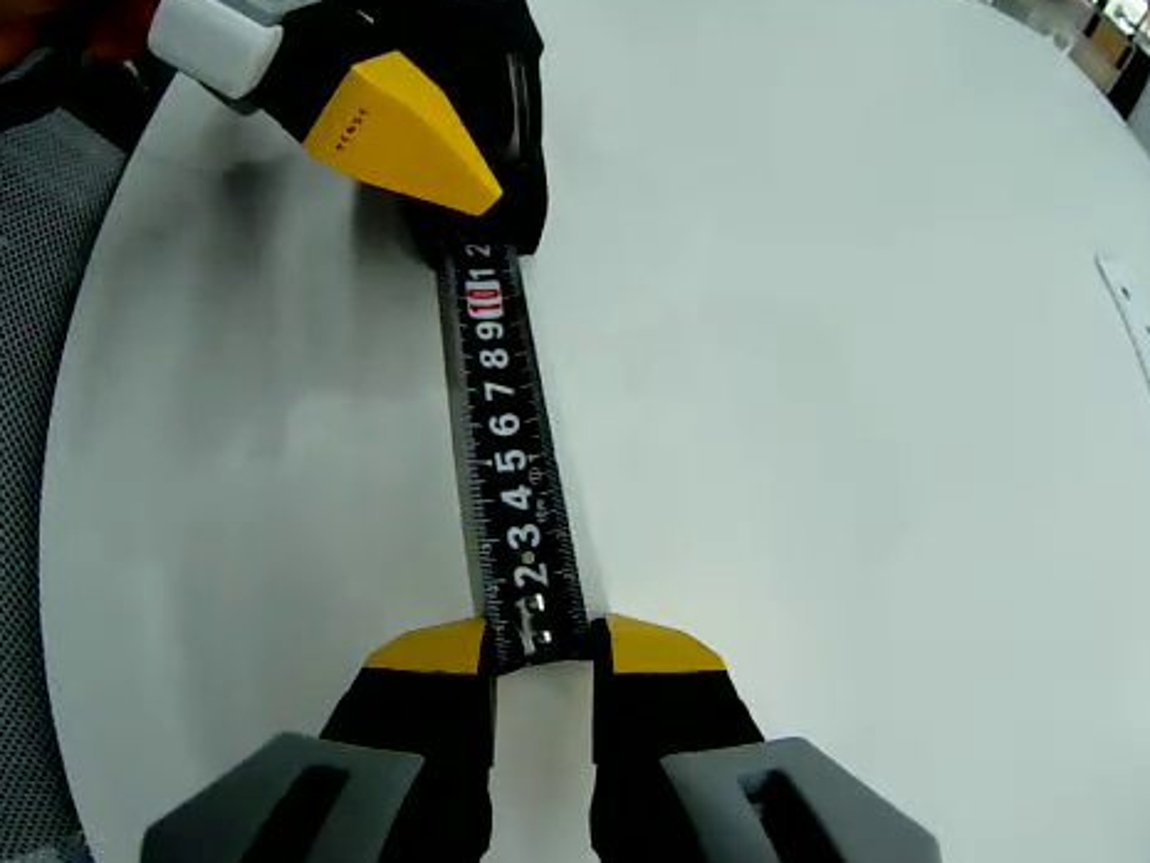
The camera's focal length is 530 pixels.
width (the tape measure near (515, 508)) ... 2 cm.
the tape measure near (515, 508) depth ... 12 cm.
